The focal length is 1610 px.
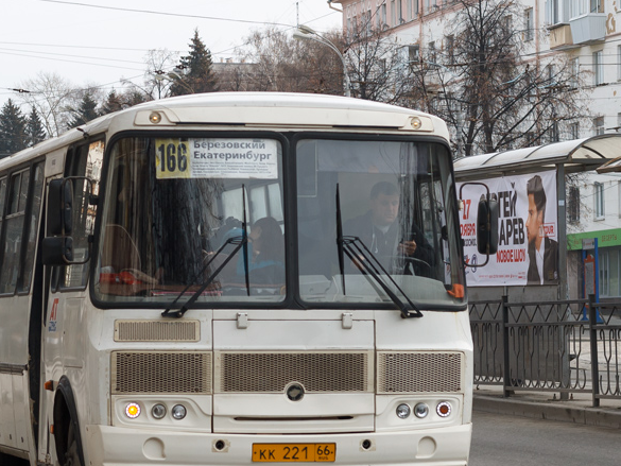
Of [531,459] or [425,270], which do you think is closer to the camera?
[425,270]

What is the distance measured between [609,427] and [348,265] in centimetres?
1053

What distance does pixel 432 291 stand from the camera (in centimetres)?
979

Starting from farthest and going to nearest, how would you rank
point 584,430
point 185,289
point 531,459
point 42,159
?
1. point 584,430
2. point 531,459
3. point 42,159
4. point 185,289

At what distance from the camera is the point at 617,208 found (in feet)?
222

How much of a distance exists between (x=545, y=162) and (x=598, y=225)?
4699 centimetres

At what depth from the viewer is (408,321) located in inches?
380

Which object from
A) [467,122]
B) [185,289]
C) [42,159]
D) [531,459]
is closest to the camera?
[185,289]

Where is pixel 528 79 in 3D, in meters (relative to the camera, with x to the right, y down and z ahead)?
(5.73, -4.05, 42.32)

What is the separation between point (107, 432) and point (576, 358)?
41.8 ft

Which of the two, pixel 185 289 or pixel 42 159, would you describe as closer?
pixel 185 289

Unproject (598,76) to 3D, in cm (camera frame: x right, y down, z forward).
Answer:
(1232, -668, 6881)

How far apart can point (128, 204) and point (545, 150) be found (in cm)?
1355

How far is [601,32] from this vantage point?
68010 mm

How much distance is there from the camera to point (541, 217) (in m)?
22.6

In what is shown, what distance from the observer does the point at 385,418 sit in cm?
949

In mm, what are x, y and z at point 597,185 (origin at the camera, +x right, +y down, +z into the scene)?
(11425, -1906, 64179)

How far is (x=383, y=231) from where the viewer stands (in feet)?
32.0

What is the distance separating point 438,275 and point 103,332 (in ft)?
6.79

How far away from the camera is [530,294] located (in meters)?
22.8

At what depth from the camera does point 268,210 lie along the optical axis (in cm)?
962

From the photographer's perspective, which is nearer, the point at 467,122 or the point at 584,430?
the point at 584,430

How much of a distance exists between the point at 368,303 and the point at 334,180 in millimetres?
783
